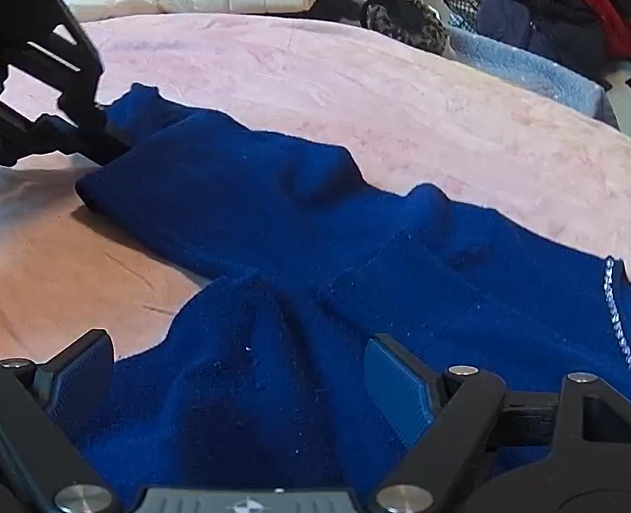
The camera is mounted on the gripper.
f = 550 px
### How far do you reckon the spot at pixel (300, 252) is from the pink bed at (400, 102) in centimetres?
31.3

### how about the spot at pixel (346, 408), is it farther than 47 cm from the camera
(Y/N)
N

### If I drew a straight line from the spot at pixel (21, 437) to the spot at pixel (29, 288), how long would it be in centimetres?
18.5

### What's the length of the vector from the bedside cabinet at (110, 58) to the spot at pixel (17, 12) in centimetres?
Not in this picture

